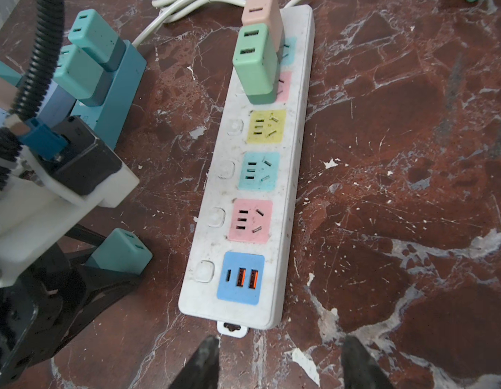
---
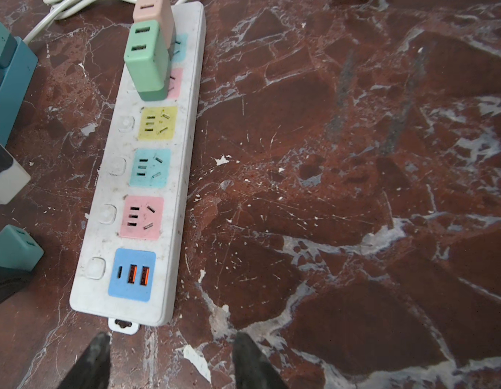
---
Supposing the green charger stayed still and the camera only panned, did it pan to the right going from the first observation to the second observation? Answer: yes
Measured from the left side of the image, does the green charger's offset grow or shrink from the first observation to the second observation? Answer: shrink
